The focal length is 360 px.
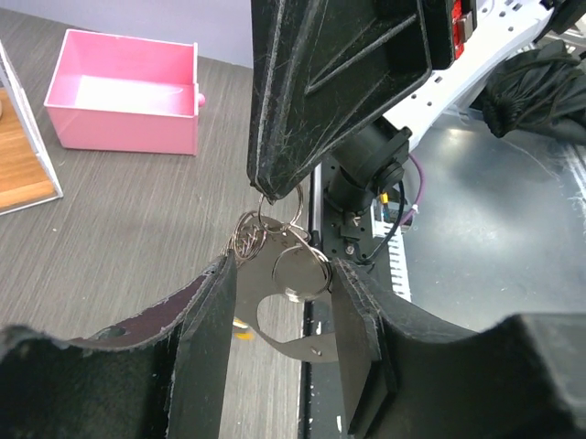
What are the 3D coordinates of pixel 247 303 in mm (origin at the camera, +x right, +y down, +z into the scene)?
(-22, 39, 171)

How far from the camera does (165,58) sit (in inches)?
20.18

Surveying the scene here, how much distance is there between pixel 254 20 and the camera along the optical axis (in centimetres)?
12.0

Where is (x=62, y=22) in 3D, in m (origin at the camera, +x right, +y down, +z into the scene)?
(-0.384, -0.331, 0.590)

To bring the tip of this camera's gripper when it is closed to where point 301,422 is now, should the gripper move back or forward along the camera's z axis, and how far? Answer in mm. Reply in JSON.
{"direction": "forward", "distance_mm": 202}

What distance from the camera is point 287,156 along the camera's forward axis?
0.12 m

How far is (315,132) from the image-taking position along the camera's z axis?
124 millimetres

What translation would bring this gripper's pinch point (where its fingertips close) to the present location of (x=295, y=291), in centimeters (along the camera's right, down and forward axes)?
(0.4, 1.2, 0.5)

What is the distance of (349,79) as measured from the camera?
127 mm

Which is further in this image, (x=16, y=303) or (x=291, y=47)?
(x=16, y=303)

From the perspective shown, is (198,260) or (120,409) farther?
(198,260)

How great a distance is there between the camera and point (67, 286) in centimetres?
36.7

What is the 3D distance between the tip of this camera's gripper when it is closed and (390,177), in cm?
27.2

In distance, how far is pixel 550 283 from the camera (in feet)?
1.70

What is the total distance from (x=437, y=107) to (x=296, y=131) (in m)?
0.31

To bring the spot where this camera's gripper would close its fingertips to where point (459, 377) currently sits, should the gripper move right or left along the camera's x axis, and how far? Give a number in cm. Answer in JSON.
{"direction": "right", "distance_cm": 2.5}

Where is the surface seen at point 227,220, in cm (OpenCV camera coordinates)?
(-8.3, -0.1, 45.2)

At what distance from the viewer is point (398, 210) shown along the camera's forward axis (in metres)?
0.53

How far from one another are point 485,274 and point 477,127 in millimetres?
324

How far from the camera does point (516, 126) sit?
2.020 feet

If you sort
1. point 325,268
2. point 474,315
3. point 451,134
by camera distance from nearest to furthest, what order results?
point 325,268 → point 474,315 → point 451,134

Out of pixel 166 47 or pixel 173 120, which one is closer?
pixel 173 120

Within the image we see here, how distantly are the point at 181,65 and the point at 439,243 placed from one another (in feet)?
1.49

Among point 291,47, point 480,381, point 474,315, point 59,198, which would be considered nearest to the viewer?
point 480,381

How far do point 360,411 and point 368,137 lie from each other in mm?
331

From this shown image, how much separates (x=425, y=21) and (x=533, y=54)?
2.142ft

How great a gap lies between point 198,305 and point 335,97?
83 millimetres
